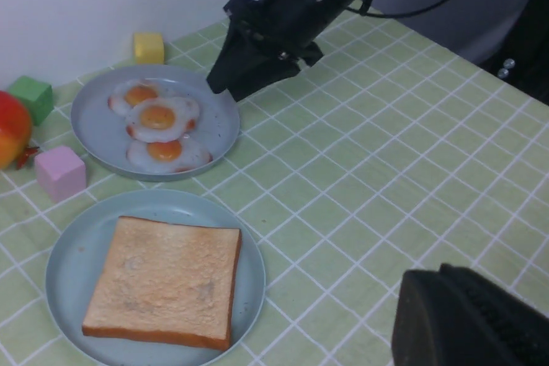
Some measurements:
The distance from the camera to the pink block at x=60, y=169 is 20.6 in.
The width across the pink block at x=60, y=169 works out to 1.9 in.
